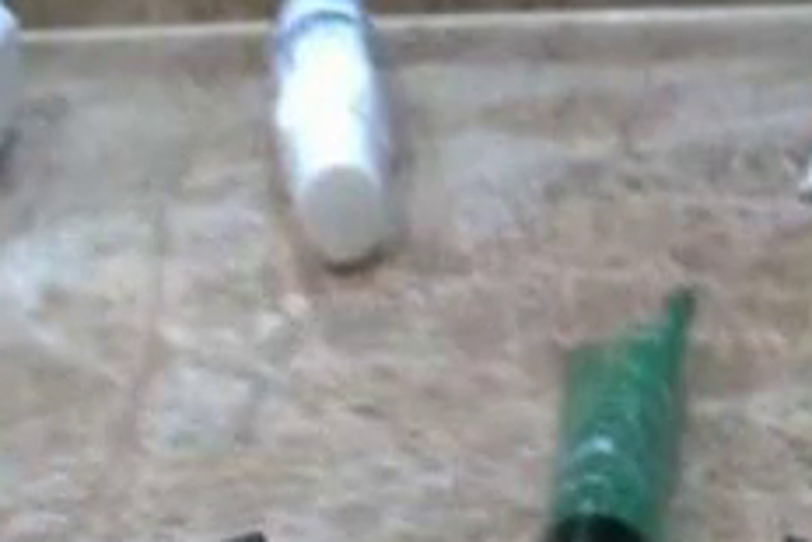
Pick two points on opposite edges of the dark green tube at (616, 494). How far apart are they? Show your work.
True size ≈ 2.3 cm
Edge pixels: (554, 487), (665, 500)
Size in pixels = √((665 − 554)² + (500 − 487)²) = 112 px
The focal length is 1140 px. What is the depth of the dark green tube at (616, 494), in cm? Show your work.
Depth = focal length × true size / size in pixels = 1140 × 2.3 / 112 = 23.4 cm
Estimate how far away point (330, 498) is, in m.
0.266
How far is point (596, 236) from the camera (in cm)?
35.3
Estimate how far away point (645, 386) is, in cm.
25.5
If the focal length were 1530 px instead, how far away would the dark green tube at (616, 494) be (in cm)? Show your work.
Depth = focal length × true size / size in pixels = 1530 × 2.3 / 112 = 31.4 cm
